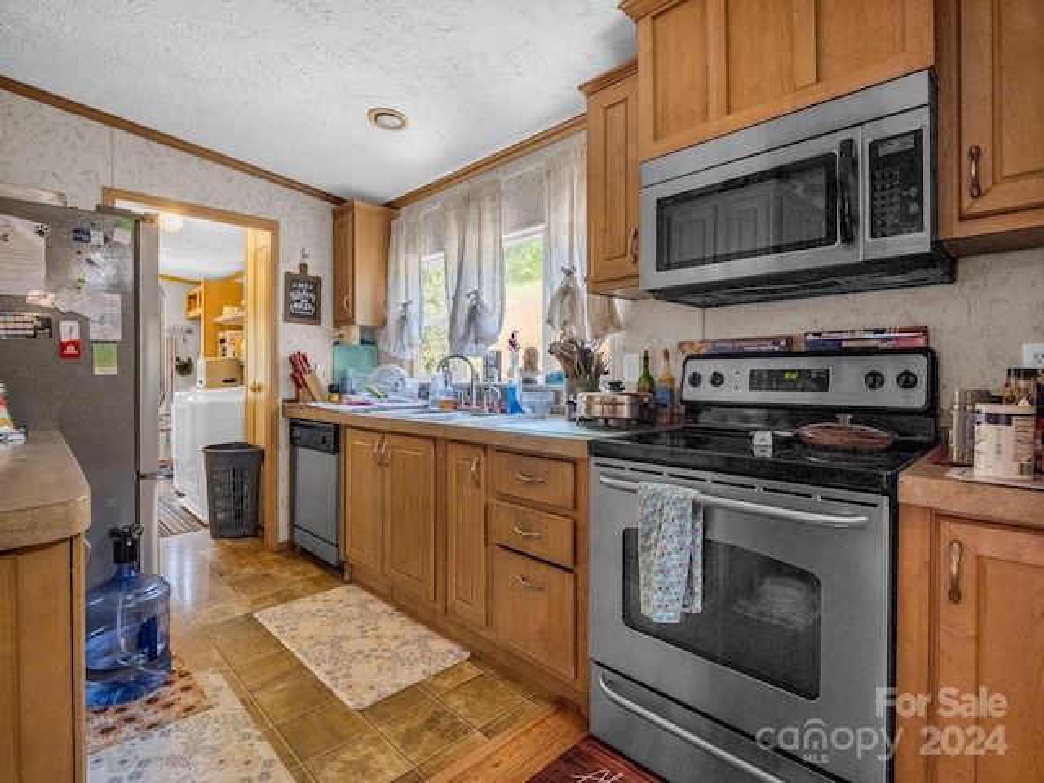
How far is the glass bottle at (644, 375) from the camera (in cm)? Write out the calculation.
Edge pixels: (647, 350), (642, 393)
True size ≈ 17.6 cm
Apparent size = √((647 − 642)² + (393 − 350)²) = 43 px
Focal length ≈ 530 px
Depth = focal length × true size / apparent size = 530 × 17.6 / 43 = 216.9 cm
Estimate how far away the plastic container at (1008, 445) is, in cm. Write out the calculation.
Edge pixels: (1004, 403), (1004, 481)
True size ≈ 14.8 cm
Apparent size = 481 − 403 = 78 px
Depth = focal length × true size / apparent size = 530 × 14.8 / 78 = 100.6 cm
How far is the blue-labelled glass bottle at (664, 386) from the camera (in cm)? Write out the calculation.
Edge pixels: (666, 348), (665, 423)
True size ≈ 29.3 cm
Apparent size = √((666 − 665)² + (423 − 348)²) = 75 px
Depth = focal length × true size / apparent size = 530 × 29.3 / 75 = 207.1 cm
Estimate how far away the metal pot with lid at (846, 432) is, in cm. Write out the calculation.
Edge pixels: (797, 429), (896, 436)
True size ≈ 27.2 cm
Apparent size = √((896 − 797)² + (436 − 429)²) = 99 px
Depth = focal length × true size / apparent size = 530 × 27.2 / 99 = 145.6 cm
